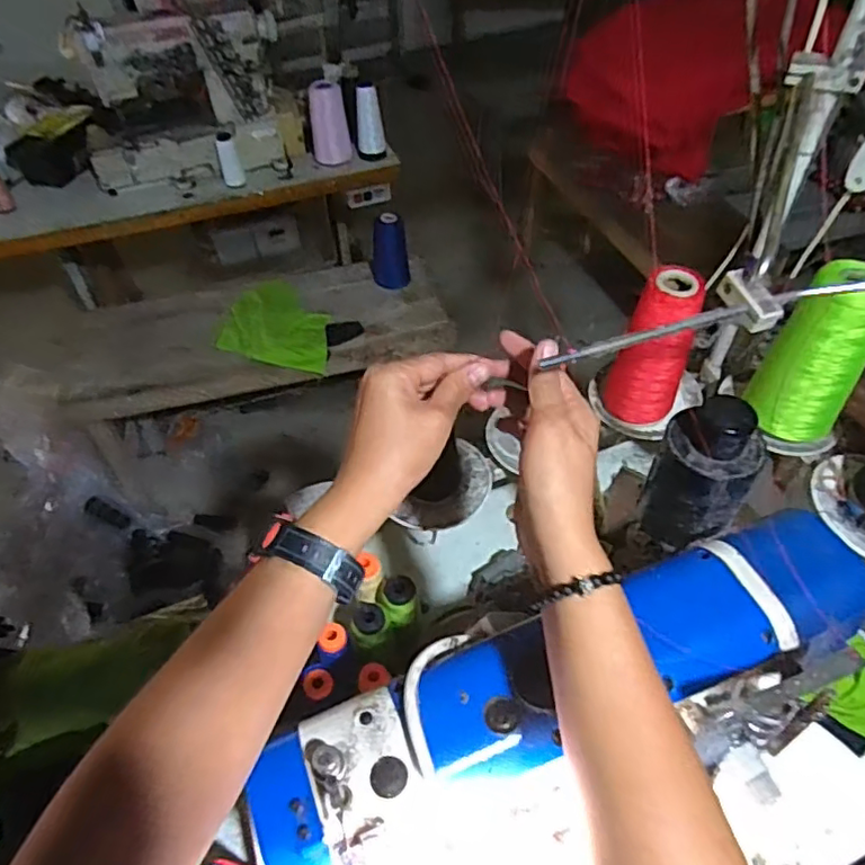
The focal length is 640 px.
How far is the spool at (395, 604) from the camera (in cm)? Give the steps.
Edge pixels: (398, 575), (398, 627)
True size ≈ 6.0 cm
Size in the image = 627 - 575 = 52 px
Distance = focal length × true size / size in the image = 640 × 6.0 / 52 = 73.8 cm
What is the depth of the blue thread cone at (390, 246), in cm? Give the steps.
Edge pixels: (384, 212), (392, 290)
True size ≈ 19.6 cm
Size in the image = √((392 - 384)² + (290 - 212)²) = 78 px
Distance = focal length × true size / size in the image = 640 × 19.6 / 78 = 160.8 cm
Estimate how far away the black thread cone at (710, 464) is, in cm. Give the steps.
Edge pixels: (740, 398), (661, 548)
True size ≈ 13.4 cm
Size in the image = √((740 - 661)² + (548 - 398)²) = 170 px
Distance = focal length × true size / size in the image = 640 × 13.4 / 170 = 50.4 cm
